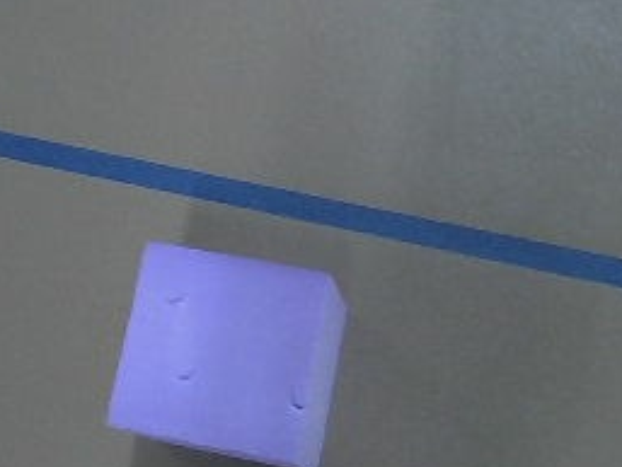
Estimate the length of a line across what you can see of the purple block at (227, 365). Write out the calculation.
Actual size ≈ 6.1 cm
Edges: (211, 452), (249, 259)
Size in pixels = √((249 - 211)² + (452 - 259)²) = 197 px
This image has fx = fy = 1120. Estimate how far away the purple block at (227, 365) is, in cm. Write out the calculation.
Distance from the camera = focal length × actual size / size in pixels = 1120 × 6.1 / 197 = 34.7 cm
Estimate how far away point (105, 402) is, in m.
0.412
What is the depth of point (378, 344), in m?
0.403
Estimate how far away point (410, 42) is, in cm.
42.1
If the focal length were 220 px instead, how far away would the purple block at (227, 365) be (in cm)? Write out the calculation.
Distance from the camera = focal length × actual size / size in pixels = 220 × 6.1 / 197 = 6.8 cm
